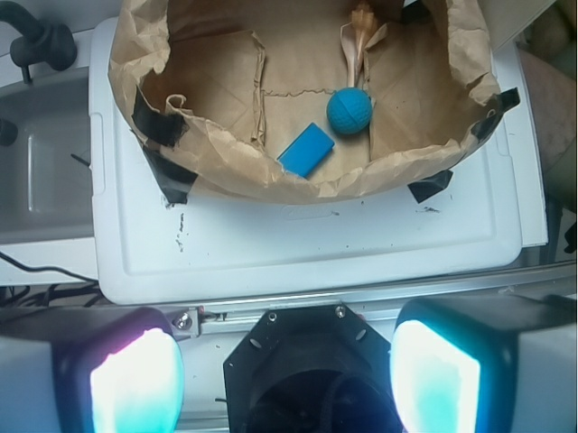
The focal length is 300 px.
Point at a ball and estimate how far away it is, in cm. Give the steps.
Position in the image: (349, 110)
Opposite edges: (349, 87), (349, 133)
Apparent size = 133 − 87 = 46 px
Real size ≈ 3.9 cm
Distance = focal length × real size ÷ apparent size = 300 × 3.9 ÷ 46 = 25.4 cm
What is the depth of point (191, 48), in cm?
28.4
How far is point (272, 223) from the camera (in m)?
0.283
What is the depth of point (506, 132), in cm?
28.2
